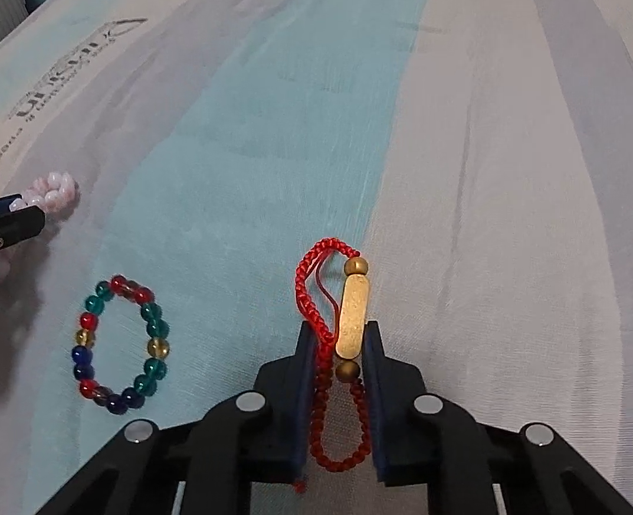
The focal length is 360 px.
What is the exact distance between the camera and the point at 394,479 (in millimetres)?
64

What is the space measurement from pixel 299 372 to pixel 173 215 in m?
0.134

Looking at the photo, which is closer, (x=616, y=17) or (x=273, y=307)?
(x=273, y=307)

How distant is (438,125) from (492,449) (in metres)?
0.206

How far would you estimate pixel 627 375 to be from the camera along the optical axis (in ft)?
0.421

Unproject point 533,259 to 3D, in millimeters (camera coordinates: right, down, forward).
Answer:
(112, 2, 166)

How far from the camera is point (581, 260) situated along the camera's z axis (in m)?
0.163

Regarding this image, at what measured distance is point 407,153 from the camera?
0.677 feet

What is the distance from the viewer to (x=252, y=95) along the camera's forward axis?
0.241 m

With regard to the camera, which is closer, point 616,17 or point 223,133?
point 223,133

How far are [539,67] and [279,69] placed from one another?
244mm

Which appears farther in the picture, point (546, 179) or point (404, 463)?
point (546, 179)

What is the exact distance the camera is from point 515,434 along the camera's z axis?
0.067 metres

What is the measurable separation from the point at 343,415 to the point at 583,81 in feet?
1.201

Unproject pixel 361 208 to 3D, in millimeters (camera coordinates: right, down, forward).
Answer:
(23, -26, 186)

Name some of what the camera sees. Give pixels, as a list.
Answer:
- red cord bracelet (319, 285)

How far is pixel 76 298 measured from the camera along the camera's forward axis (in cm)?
16.8

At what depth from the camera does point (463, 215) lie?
181mm
